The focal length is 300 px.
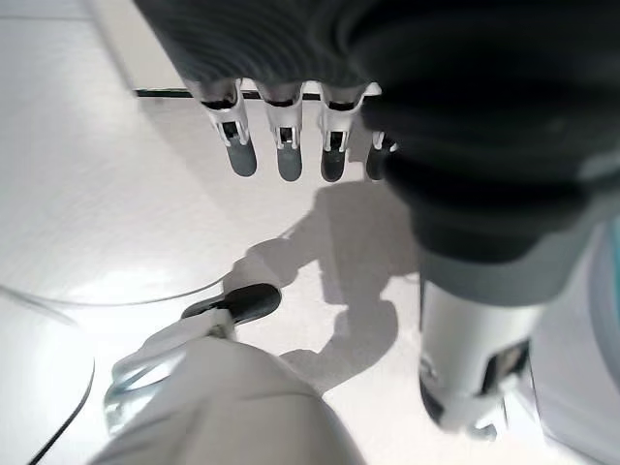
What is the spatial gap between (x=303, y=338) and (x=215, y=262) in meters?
0.246

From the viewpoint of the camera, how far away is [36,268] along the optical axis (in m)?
0.533

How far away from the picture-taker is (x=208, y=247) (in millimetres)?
599

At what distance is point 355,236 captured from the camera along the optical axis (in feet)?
2.199

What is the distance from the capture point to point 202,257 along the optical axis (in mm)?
596

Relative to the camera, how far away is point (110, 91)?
57.7 cm

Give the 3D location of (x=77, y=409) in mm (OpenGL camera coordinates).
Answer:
(-410, -277, -535)

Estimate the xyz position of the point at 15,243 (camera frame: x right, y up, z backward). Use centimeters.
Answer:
(-51.5, 2.0, -52.9)

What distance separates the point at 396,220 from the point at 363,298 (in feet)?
0.659

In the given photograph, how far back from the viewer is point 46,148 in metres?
0.551

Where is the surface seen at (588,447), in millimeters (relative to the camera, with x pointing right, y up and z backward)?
(446, -303, -464)

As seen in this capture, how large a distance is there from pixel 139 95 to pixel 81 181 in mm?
199

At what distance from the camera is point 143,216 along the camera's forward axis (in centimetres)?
57.7

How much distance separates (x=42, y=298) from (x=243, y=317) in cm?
35.4

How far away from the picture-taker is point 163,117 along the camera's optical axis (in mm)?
593

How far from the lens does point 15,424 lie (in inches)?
20.13

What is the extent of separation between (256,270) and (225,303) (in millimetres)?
93

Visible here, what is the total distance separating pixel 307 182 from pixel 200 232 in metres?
0.254
